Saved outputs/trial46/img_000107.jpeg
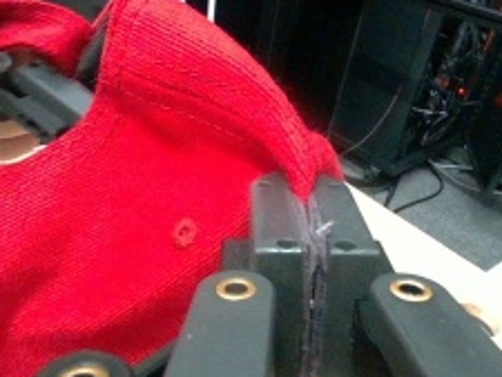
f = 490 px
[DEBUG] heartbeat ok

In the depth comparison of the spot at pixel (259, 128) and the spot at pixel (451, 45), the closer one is the spot at pixel (259, 128).
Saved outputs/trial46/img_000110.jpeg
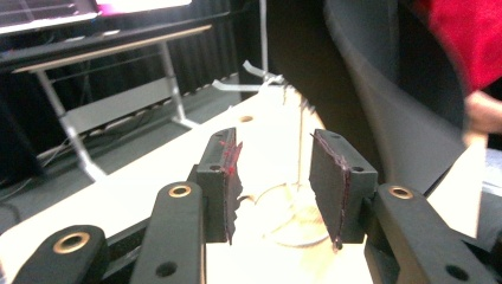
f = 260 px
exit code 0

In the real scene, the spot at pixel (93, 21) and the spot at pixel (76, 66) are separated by 41.2 centimeters, point to point.
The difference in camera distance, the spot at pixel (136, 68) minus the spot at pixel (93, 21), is 63.2 centimeters.
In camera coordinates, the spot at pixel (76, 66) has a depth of 173.4 centimeters.
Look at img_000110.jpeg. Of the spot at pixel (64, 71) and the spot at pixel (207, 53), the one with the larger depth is the spot at pixel (207, 53).
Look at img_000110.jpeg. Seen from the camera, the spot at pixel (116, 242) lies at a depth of 6.3 centimeters.
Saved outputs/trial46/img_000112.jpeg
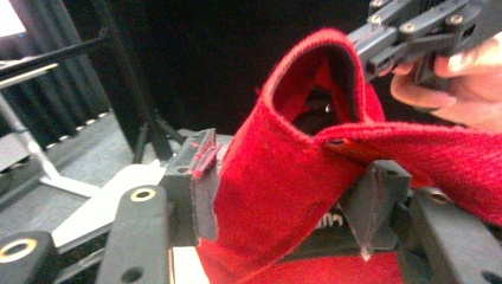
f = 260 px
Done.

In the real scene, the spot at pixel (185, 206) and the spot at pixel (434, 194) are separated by 7.1 centimeters, point to point.
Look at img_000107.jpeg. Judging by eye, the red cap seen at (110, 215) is 11.9 centimeters from the camera.
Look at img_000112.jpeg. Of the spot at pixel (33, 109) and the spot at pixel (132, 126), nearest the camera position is the spot at pixel (132, 126).
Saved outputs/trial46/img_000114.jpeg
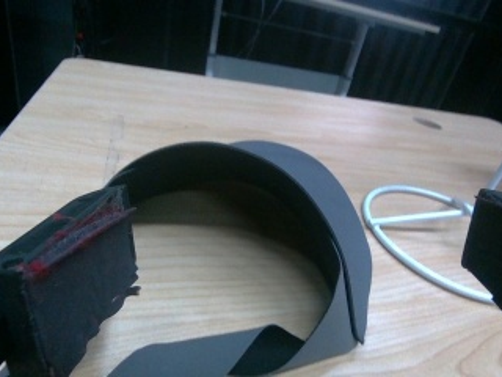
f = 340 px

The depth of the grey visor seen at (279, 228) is 23.4 centimeters.
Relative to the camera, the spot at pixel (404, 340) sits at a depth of 17.3 centimeters.
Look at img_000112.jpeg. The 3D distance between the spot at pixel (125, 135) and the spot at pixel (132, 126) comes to 6.7 centimeters.
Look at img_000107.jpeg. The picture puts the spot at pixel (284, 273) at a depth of 7.9 centimeters.
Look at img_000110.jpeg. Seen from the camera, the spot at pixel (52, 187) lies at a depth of 153.9 centimeters.
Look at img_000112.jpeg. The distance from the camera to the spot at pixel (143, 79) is 141.8 centimeters.
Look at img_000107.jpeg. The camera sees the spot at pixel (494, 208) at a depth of 193.5 centimeters.
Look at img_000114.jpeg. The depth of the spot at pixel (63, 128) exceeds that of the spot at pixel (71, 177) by 5.8 centimeters.
